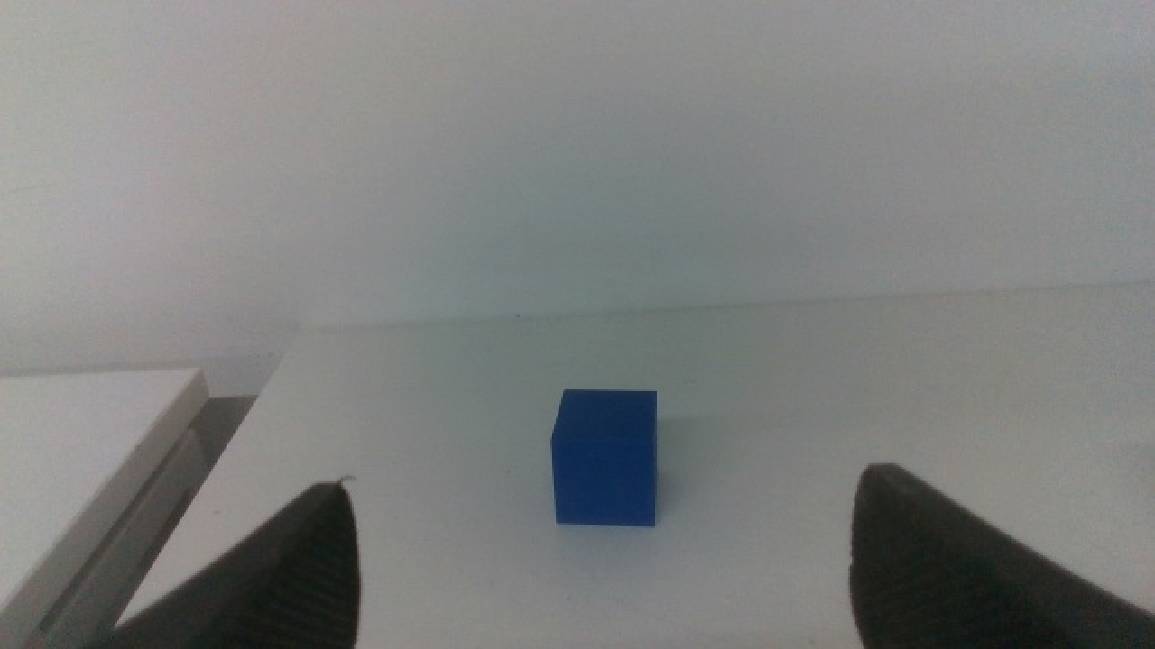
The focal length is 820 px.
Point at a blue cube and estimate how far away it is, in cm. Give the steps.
Location: (605, 458)
Endpoints: (602, 524), (605, 389)
Size in the image = sqrt((605 - 602)**2 + (524 - 389)**2) = 135 px
True size ~ 6.9 cm
Depth = focal length * true size / size in the image = 820 * 6.9 / 135 = 41.9 cm
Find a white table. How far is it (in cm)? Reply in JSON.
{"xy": [903, 388], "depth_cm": 52.0}
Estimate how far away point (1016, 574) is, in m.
0.08
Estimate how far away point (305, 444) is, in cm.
49.5
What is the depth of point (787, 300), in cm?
63.9
